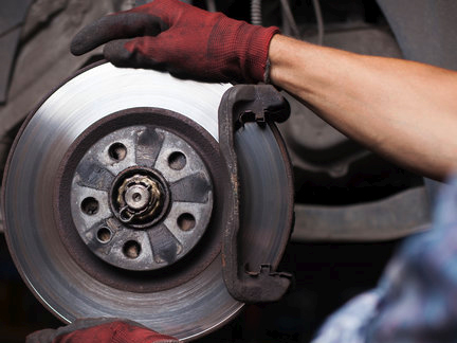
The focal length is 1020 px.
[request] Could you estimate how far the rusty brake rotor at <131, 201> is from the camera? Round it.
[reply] Maybe 42 inches.
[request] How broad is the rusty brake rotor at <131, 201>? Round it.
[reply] Around 12 inches across.
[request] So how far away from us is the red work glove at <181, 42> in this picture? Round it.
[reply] The camera is 42 inches from the red work glove at <181, 42>.
